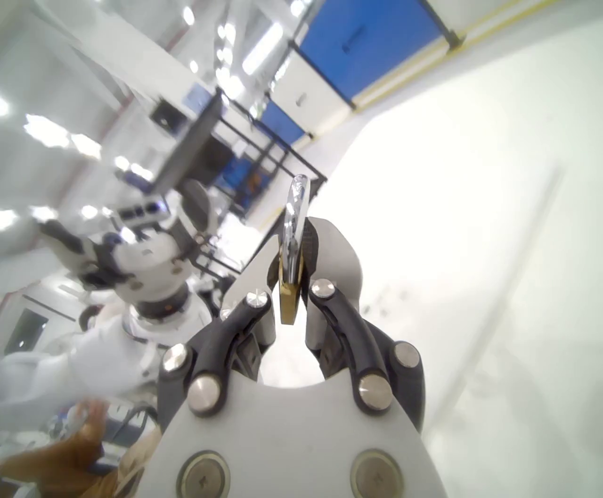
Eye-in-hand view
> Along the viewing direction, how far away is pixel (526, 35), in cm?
107.0
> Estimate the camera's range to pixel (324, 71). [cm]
261.1
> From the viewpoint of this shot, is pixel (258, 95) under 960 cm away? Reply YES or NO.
YES.
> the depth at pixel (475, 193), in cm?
21.5
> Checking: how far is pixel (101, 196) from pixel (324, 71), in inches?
183.7
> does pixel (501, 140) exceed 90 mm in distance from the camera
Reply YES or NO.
YES.
